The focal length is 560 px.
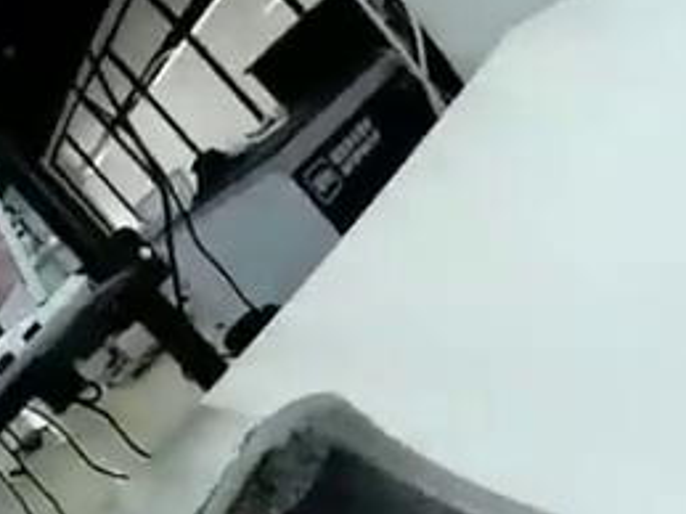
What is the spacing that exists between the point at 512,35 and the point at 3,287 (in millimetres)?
747

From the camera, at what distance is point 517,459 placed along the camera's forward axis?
6.74 inches

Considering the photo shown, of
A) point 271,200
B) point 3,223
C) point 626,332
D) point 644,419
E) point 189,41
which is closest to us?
point 644,419

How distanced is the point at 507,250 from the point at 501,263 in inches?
0.45

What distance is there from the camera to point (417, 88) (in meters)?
2.400

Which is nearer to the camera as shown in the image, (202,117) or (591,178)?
(591,178)

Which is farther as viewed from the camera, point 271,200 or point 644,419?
point 271,200

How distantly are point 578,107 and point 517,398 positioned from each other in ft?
0.894

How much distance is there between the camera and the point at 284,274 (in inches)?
89.67

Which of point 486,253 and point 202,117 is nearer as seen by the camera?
point 486,253

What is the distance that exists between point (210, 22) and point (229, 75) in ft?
1.414

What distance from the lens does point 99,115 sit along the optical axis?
4805 mm

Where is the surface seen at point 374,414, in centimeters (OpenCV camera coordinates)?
(1.7, 7.1, 24.9)

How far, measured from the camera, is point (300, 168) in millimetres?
1950

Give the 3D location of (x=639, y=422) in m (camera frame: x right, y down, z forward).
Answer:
(0.094, 0.047, 0.149)

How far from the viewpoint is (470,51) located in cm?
231.3

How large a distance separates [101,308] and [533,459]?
27.8cm

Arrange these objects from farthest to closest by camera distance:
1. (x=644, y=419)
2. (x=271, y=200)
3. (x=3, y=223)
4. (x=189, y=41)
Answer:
(x=189, y=41), (x=271, y=200), (x=3, y=223), (x=644, y=419)

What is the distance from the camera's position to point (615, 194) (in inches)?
10.25

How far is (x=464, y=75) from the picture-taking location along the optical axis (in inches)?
94.41

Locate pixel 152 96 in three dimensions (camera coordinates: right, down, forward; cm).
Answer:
(-157.9, -140.7, 447.1)

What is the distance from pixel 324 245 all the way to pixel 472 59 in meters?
1.100

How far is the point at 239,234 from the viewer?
2259mm
